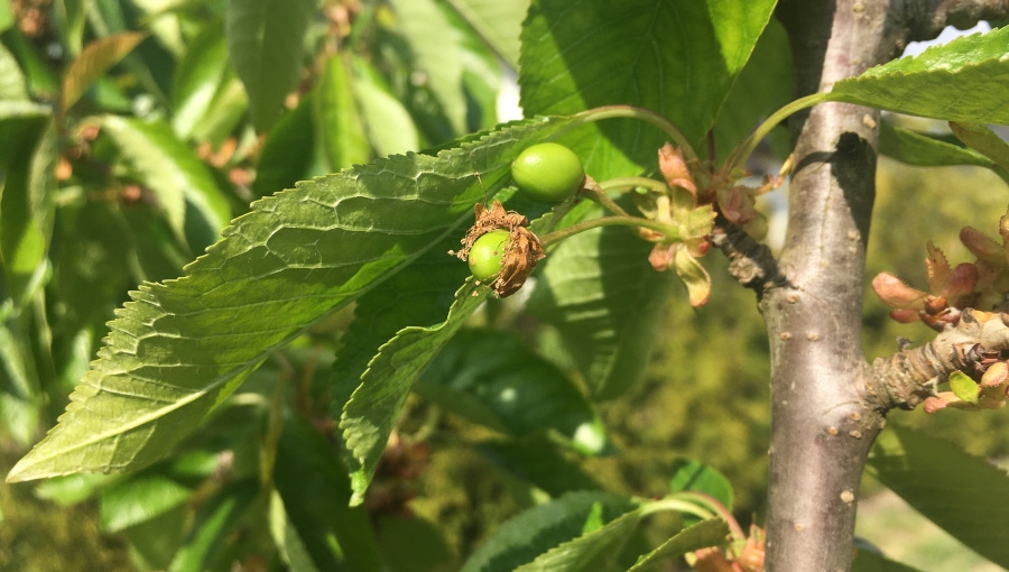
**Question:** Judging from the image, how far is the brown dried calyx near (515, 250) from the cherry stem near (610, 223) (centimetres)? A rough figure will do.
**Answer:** 3 centimetres or so.

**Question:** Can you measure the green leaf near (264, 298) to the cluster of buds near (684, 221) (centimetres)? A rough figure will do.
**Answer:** About 7 centimetres.

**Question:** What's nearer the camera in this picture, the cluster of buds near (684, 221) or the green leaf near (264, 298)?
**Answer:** The green leaf sits closer.

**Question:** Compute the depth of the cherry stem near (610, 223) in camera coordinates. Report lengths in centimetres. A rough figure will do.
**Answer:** Maybe 18 centimetres.

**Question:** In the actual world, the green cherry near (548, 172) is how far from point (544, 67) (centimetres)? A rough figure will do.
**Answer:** Just about 3 centimetres.

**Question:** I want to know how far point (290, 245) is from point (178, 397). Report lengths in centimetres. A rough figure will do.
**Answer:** Around 3 centimetres.

